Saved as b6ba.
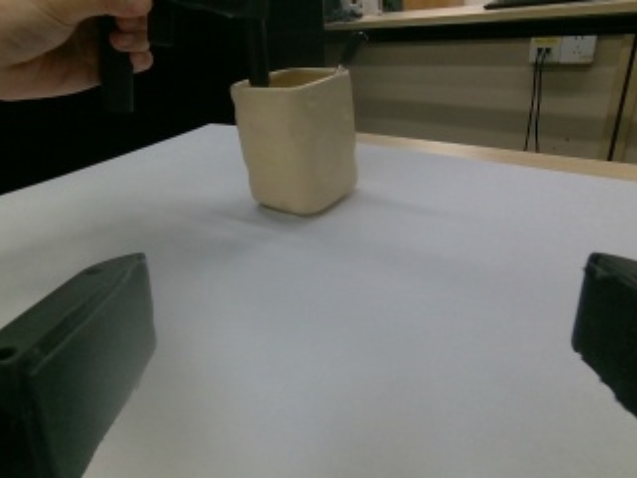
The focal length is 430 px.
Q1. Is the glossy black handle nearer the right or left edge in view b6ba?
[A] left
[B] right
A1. A

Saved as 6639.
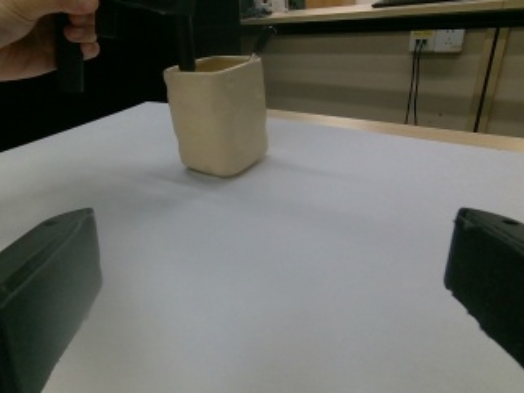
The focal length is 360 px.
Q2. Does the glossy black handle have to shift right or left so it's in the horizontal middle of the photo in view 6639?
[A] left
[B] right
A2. B

